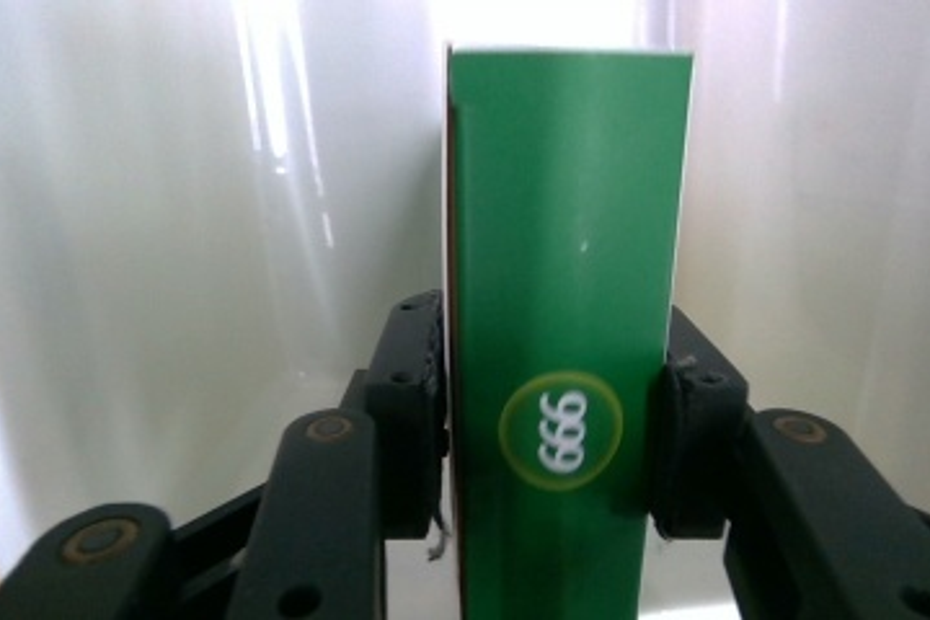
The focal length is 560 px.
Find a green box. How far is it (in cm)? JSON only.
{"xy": [567, 120], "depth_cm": 6.9}
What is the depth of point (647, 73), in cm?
6.8
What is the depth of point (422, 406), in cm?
7.7
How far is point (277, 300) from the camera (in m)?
0.209
